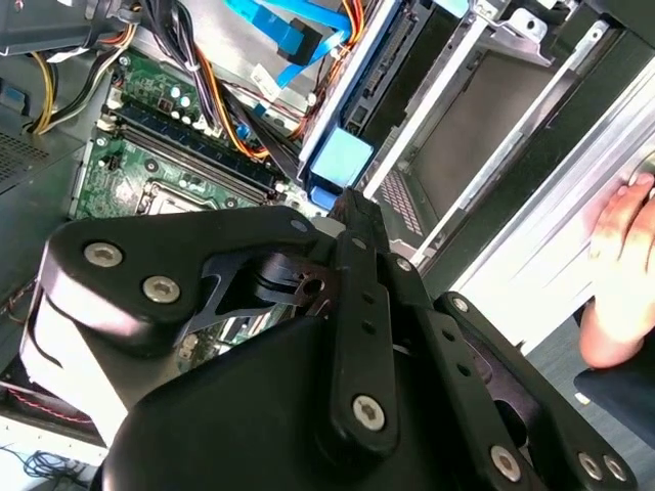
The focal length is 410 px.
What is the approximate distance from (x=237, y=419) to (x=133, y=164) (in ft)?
1.117

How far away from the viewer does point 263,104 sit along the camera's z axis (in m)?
0.287

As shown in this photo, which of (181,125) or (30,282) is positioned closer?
(181,125)

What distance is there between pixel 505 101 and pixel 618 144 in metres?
0.195

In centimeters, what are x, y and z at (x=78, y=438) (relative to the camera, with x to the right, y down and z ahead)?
(-18.4, 14.6, 29.7)

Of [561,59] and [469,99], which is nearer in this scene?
[561,59]

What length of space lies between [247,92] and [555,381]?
1.979 m

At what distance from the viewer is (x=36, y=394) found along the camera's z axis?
0.946 feet

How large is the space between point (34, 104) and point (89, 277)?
355mm

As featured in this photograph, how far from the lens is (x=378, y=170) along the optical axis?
0.685ft

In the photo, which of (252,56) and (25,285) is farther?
(25,285)

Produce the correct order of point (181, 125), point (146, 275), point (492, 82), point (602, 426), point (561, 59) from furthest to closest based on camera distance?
point (602, 426), point (181, 125), point (492, 82), point (561, 59), point (146, 275)

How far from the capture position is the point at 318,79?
11.39 inches

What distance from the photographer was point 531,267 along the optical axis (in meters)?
0.425

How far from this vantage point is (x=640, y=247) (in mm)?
351

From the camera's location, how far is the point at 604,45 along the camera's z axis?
165 mm

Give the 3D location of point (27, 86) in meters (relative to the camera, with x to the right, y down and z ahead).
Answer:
(-0.244, -0.127, 0.327)

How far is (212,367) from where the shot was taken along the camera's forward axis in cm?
7.0

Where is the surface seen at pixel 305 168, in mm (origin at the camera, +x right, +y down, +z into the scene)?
(-11, -40, 218)

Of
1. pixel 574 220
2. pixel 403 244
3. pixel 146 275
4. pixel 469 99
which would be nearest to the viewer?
pixel 146 275

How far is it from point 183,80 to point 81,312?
0.294m

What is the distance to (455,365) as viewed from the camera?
87mm

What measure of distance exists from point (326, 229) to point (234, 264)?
42mm
